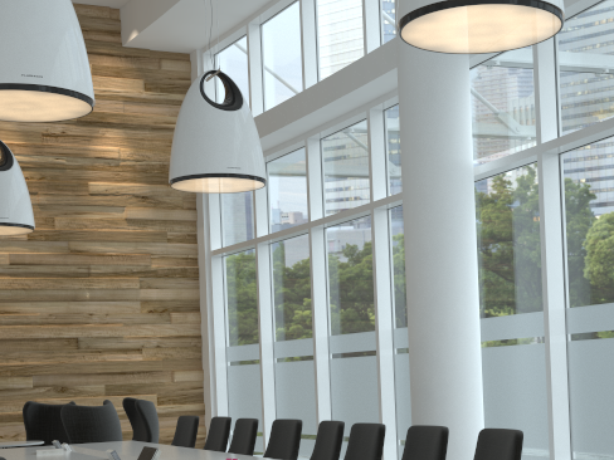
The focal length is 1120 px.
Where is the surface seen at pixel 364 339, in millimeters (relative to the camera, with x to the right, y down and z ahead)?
(654, 1261, 12788)

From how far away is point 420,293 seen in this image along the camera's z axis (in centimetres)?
985

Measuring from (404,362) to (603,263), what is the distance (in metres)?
3.56

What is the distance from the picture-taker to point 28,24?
7105 mm

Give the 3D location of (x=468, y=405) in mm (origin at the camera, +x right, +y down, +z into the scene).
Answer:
(1420, 1539, 9674)

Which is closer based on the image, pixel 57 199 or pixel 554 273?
pixel 554 273

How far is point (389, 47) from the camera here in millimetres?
11268

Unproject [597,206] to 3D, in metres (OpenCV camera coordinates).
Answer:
(2.35, -0.20, 8.96)

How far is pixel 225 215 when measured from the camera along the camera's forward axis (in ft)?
54.0

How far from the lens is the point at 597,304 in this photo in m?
8.90

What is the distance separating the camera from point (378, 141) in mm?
12454

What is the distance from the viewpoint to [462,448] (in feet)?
31.5

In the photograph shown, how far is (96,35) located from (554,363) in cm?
977

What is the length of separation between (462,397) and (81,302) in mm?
7836

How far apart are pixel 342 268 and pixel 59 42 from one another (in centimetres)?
662

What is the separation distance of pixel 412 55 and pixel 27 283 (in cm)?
775

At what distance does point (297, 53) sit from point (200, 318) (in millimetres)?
4326

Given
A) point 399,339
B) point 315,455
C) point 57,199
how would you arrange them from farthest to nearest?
point 57,199, point 399,339, point 315,455

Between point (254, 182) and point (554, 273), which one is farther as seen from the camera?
point (254, 182)

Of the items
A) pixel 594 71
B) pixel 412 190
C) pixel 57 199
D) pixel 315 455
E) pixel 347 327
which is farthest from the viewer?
pixel 57 199

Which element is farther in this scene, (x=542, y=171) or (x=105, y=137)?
(x=105, y=137)

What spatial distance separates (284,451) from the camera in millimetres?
8861

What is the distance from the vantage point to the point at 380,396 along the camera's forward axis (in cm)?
1207
